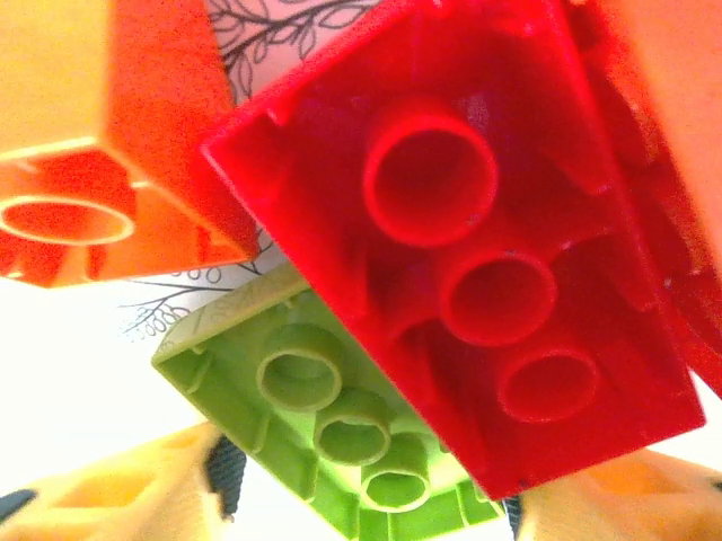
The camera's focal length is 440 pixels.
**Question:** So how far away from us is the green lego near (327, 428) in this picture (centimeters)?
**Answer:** 7.6

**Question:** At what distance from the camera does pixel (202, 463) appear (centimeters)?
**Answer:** 7.1

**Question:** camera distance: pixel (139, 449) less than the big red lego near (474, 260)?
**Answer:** No

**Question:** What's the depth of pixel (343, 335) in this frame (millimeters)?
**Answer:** 68

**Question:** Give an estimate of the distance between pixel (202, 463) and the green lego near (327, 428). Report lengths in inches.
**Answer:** 0.8

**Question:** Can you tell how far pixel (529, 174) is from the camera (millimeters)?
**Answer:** 43

